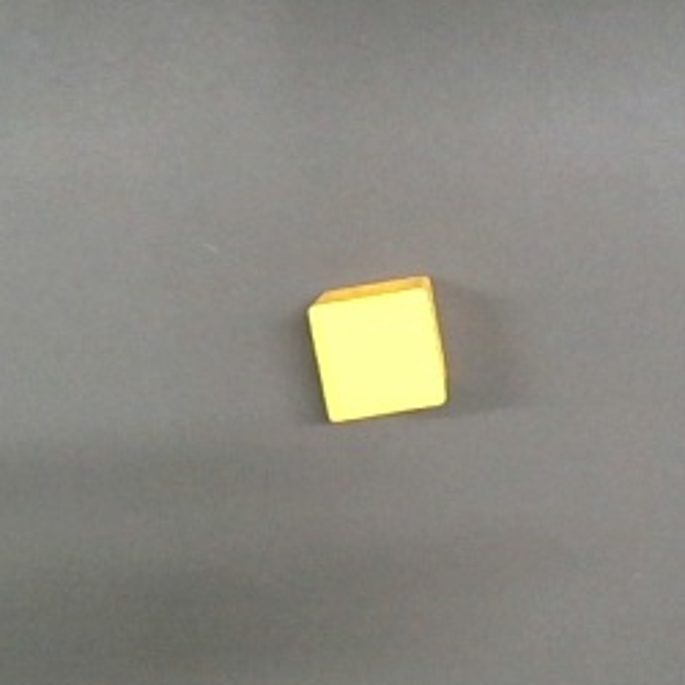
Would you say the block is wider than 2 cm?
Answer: yes
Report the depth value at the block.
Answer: 43.5 cm
